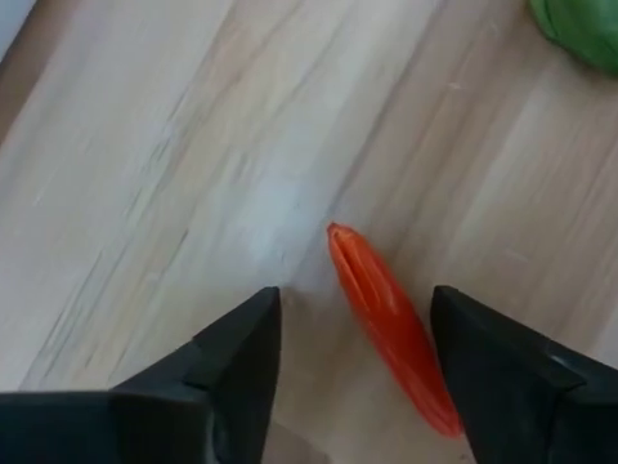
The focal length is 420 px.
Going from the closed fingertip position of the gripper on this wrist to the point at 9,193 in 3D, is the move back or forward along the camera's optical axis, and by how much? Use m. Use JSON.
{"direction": "forward", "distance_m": 0.019}

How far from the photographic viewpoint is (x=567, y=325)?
0.345 ft

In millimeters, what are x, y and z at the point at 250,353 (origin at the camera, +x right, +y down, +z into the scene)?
(-10, 22, 75)

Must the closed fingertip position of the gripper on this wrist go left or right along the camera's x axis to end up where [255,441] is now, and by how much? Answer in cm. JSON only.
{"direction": "left", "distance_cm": 2.3}

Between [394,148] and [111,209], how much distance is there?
0.274 feet

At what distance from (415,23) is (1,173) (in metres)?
0.13

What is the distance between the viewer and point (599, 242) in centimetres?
10.6

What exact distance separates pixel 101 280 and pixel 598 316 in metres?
0.14

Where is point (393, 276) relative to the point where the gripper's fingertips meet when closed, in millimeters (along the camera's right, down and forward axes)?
(10, -8, 2)

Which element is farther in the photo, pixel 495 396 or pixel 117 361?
pixel 117 361

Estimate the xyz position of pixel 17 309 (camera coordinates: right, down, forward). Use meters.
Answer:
(-0.087, 0.023, 0.125)

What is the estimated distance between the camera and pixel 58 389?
4.79 inches

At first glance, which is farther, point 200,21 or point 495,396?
point 200,21

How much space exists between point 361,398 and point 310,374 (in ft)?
0.05

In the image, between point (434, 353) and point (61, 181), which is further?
point (61, 181)

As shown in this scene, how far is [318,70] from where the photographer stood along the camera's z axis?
0.12 meters

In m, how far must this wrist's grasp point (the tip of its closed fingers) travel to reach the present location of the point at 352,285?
0.009

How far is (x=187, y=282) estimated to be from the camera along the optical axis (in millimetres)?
119

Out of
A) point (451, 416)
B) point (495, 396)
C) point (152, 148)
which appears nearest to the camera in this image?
point (495, 396)

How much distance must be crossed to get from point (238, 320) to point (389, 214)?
51 millimetres

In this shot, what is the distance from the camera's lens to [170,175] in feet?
0.40

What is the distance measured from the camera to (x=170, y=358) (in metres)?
0.07

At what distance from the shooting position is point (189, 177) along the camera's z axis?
4.77 inches

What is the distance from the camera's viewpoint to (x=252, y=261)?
0.12 m

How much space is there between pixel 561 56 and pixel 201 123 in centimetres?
10.1

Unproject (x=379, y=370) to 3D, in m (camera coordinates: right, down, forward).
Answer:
(0.019, 0.037, 0.110)

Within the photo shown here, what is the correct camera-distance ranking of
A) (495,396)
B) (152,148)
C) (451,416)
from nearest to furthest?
1. (495,396)
2. (451,416)
3. (152,148)
